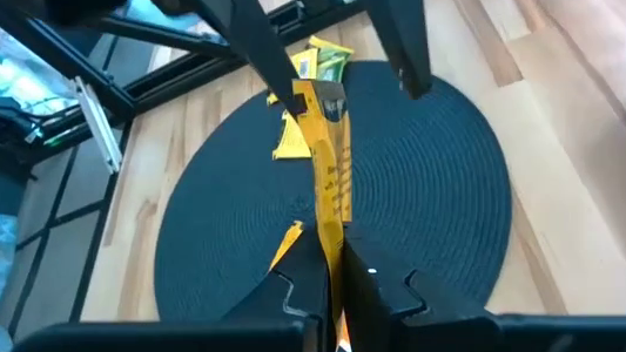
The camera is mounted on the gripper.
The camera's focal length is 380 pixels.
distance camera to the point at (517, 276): 27.6 cm
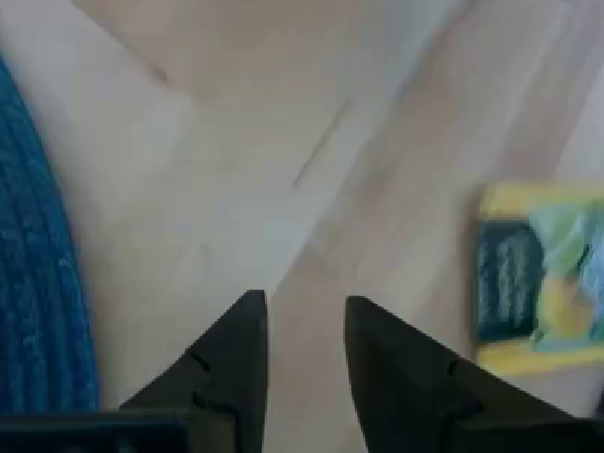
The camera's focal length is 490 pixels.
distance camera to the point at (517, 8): 18.2 cm
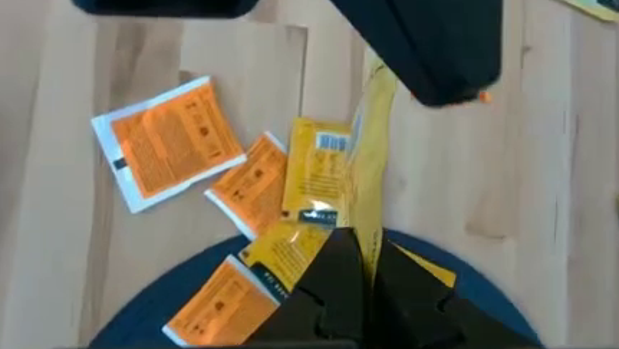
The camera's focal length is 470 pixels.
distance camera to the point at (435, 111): 35.3 cm
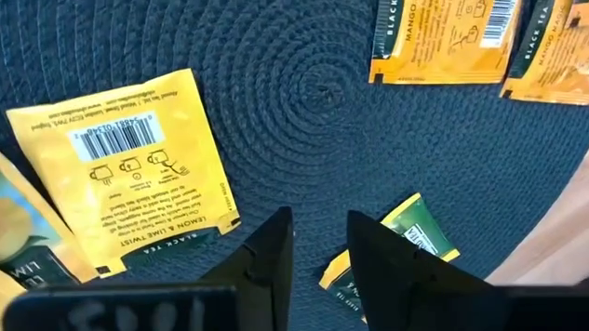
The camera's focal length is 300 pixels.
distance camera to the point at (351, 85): 13.4 cm
